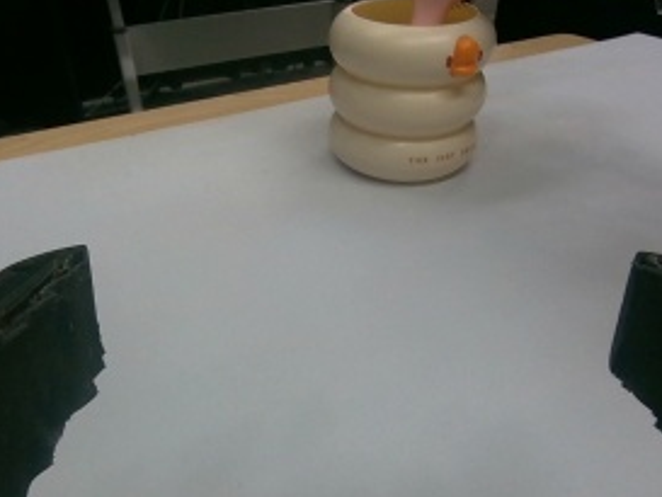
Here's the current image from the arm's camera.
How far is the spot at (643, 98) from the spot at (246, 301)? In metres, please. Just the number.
0.422
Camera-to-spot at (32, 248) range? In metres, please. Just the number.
0.296
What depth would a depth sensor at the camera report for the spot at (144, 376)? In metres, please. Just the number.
0.223
